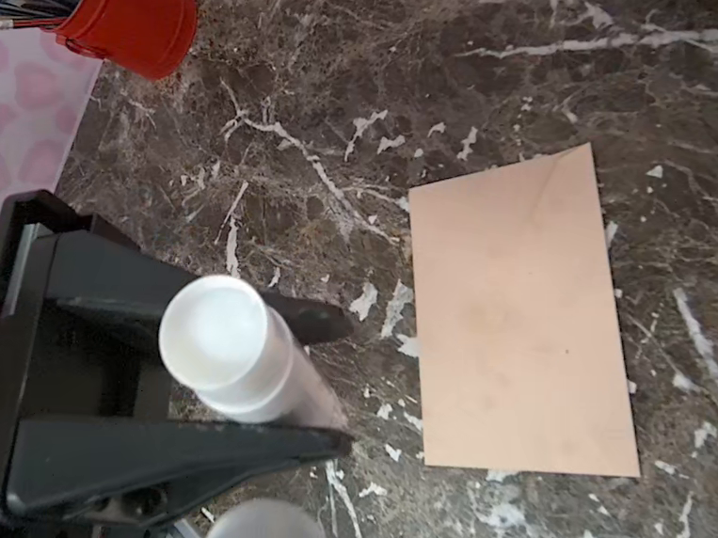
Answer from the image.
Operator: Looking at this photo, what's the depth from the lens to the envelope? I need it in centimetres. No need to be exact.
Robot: 34 centimetres
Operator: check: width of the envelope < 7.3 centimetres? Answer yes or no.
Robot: No
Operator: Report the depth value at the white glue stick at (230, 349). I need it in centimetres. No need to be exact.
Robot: 13 centimetres
